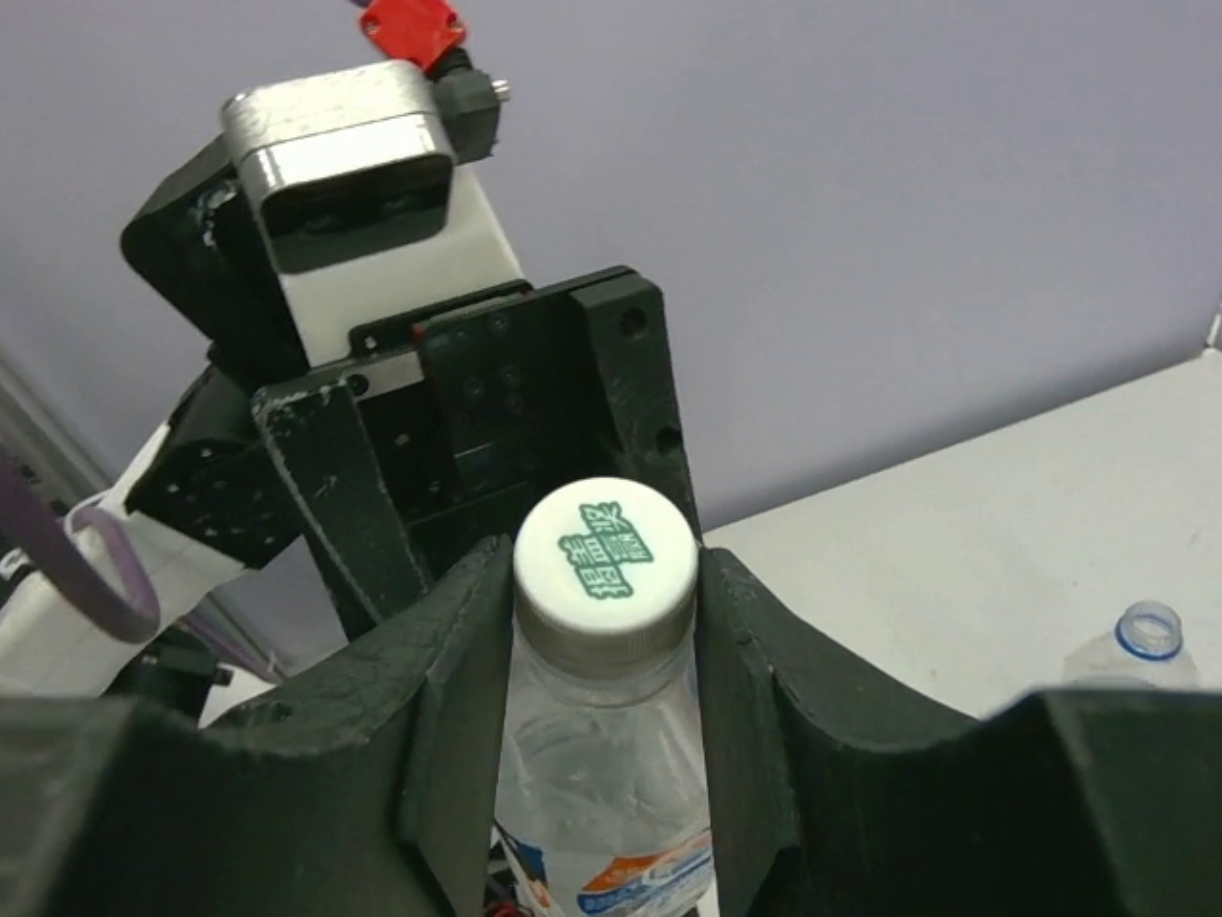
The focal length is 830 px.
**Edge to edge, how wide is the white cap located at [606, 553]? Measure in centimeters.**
Around 2.8 cm, I'd say.

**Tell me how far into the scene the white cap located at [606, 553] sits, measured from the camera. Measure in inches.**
Roughly 5.2 in.

